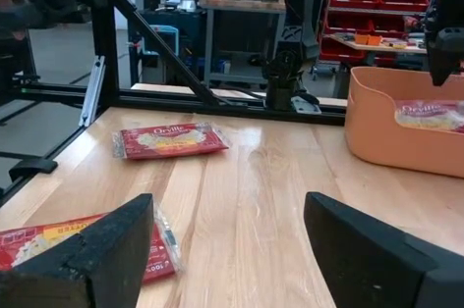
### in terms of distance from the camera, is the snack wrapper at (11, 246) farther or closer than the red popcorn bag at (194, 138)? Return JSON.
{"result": "closer"}

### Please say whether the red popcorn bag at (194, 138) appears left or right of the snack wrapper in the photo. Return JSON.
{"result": "right"}

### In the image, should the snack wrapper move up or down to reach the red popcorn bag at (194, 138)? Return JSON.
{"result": "up"}

